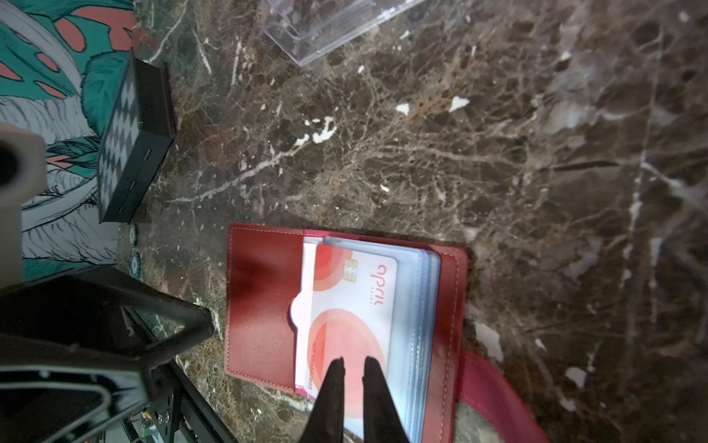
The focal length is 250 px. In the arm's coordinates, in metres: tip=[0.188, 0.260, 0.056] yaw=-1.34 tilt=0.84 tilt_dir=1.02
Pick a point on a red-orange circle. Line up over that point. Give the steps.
Red-orange circle: pixel (345, 336)
Going straight down, the gripper lands at: (392, 345)
Error right in the image ~ -0.028 m
Error up in the image ~ -0.002 m
Image right, in the arm's axes = (cos(yaw), sin(yaw)) = (cos(-1.34), sin(-1.34)) = (0.229, -0.973)
Image up, in the arm's axes = (-sin(yaw), cos(yaw)) = (0.973, 0.229)
Move = error right * image right + error up * image up = -0.028 * (0.229, -0.973) + (-0.002) * (0.973, 0.229) = (-0.008, 0.027) m
Target = tip + move = (0.188, 0.260) + (-0.008, 0.027) = (0.180, 0.287) m
Distance to move = sqrt((-0.008)**2 + 0.027**2) = 0.028 m
Already lined up (within 0.02 m)? 0.028 >= 0.02, so no
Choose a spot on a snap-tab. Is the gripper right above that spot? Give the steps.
Snap-tab: pixel (494, 391)
Going straight down, the gripper lands at: (392, 345)
Error right in the image ~ 0.043 m
Error up in the image ~ -0.010 m
Image right, in the arm's axes = (cos(yaw), sin(yaw)) = (cos(-1.34), sin(-1.34)) = (0.229, -0.973)
Image up, in the arm's axes = (-sin(yaw), cos(yaw)) = (0.973, 0.229)
Move = error right * image right + error up * image up = 0.043 * (0.229, -0.973) + (-0.010) * (0.973, 0.229) = (0.000, -0.044) m
Target = tip + move = (0.188, 0.260) + (0.000, -0.044) = (0.188, 0.216) m
Distance to move = sqrt(0.000**2 + (-0.044)**2) = 0.044 m
Lined up (within 0.02 m)? 0.044 >= 0.02, so no
